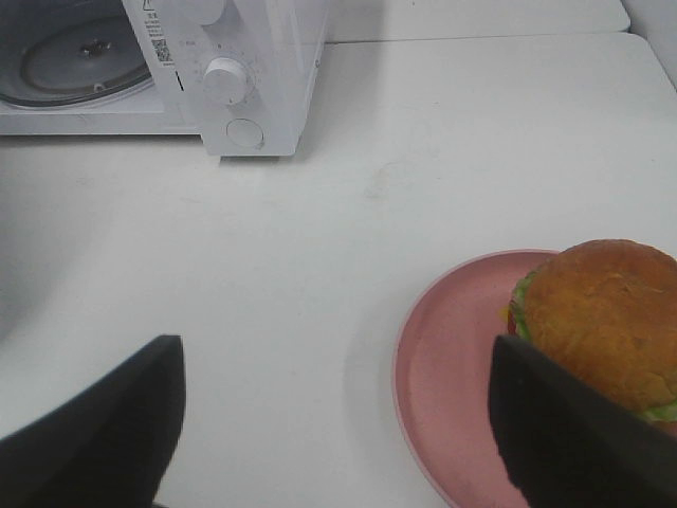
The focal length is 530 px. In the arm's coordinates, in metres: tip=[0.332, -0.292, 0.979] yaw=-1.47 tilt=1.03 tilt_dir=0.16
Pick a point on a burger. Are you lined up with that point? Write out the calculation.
Burger: at (602, 316)
Spot straight below the gripper: below the picture
Offset right in the picture ≈ 0.117 m
Offset up in the picture ≈ 0.073 m
Picture right, in the arm's axes = (cos(yaw), sin(yaw)) = (cos(-1.47), sin(-1.47)) = (0.101, -0.995)
Picture up, in the arm's axes = (-sin(yaw), cos(yaw)) = (0.995, 0.101)
Move = offset right * picture right + offset up * picture up = 0.117 * (0.101, -0.995) + 0.073 * (0.995, 0.101) = (0.084, -0.109) m
Goal = tip + move = (0.332, -0.292) + (0.084, -0.109) = (0.416, -0.401) m
Distance to move = sqrt(0.084^2 + (-0.109)^2) = 0.138 m
Lined up (within 0.02 m)? 0.138 >= 0.02, so no
